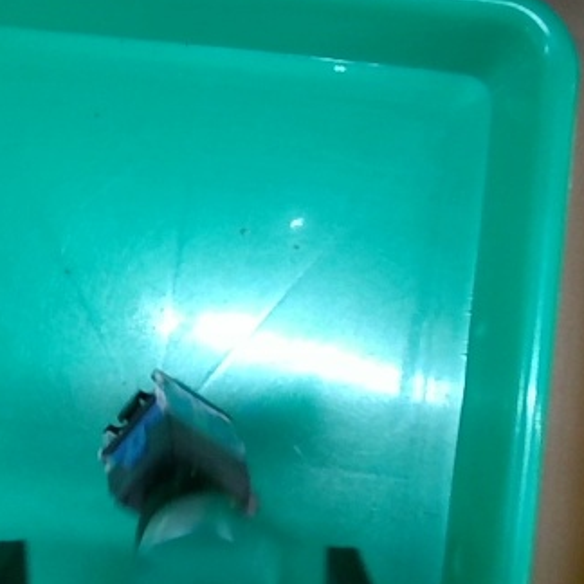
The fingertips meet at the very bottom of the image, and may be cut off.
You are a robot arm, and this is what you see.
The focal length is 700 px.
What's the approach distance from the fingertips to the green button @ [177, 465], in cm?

3.5

